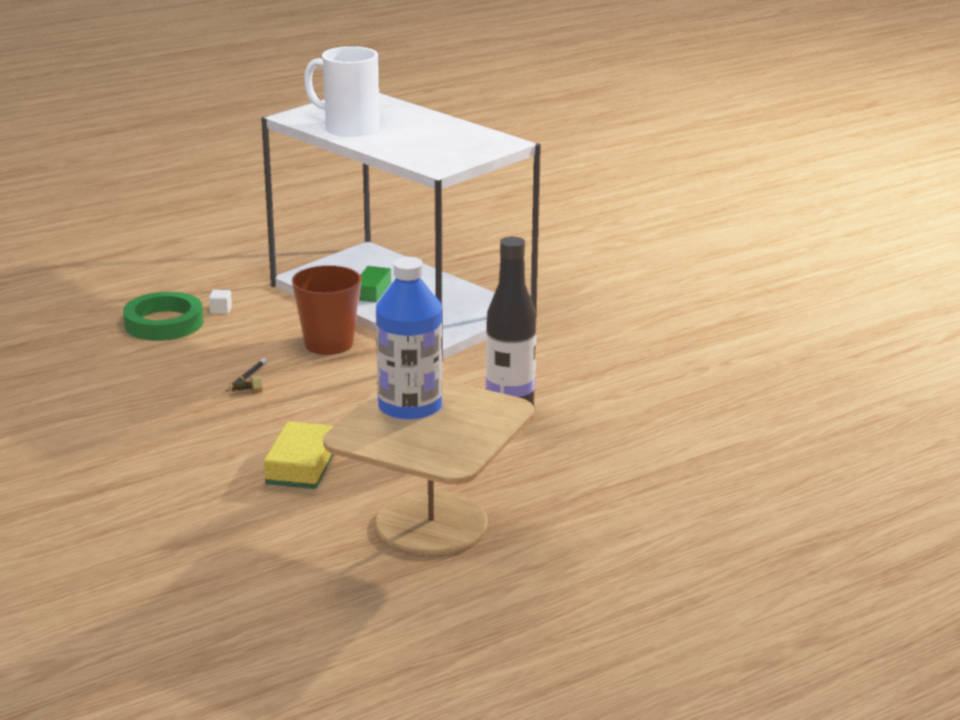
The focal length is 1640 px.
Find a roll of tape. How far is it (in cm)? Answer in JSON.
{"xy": [165, 326], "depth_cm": 218.0}
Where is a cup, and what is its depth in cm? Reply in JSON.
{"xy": [327, 307], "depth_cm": 211.1}
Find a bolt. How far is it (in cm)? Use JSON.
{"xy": [247, 385], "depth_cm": 205.3}
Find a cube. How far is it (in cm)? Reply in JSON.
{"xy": [220, 302], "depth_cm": 225.4}
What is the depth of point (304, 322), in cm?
213.9
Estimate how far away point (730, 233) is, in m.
2.532
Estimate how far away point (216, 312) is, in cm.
226.2
